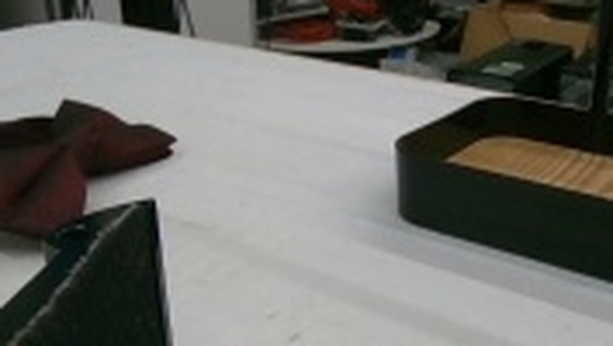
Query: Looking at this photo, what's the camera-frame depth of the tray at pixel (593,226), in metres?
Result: About 0.249 m.
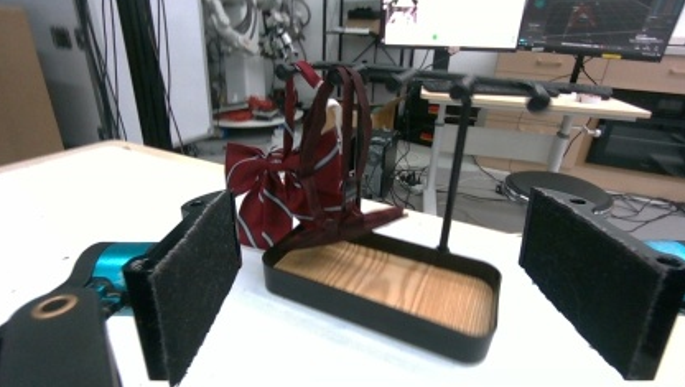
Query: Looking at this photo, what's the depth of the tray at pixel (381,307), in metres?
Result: About 0.267 m.
